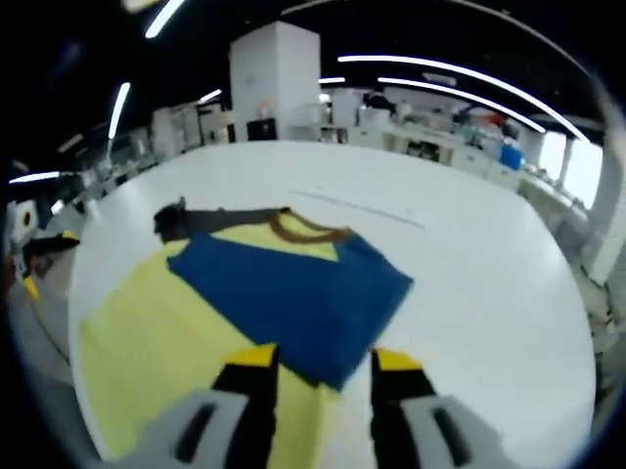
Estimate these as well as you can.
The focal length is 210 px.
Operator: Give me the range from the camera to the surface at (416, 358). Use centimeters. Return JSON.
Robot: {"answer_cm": 15.5}
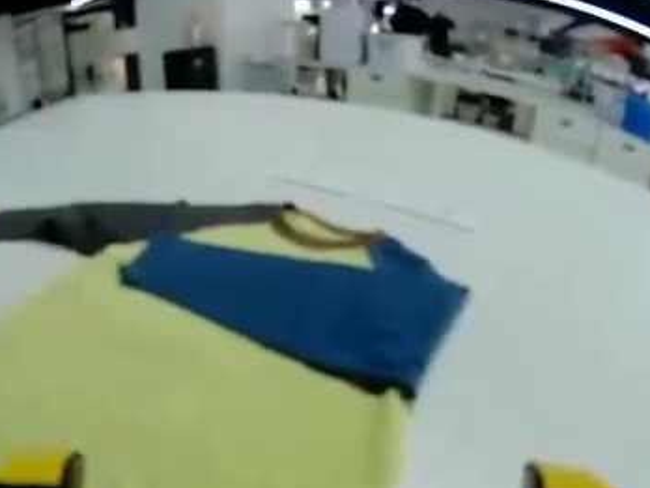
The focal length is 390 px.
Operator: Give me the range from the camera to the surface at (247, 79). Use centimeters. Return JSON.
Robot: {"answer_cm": 283.0}
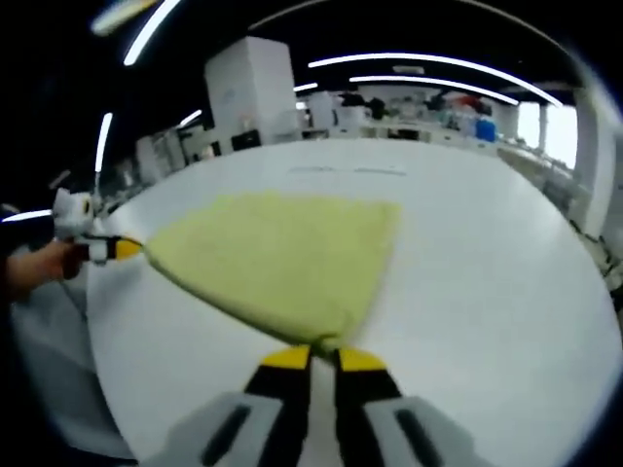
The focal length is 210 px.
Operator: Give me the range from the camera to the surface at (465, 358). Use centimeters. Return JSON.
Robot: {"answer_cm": 9.8}
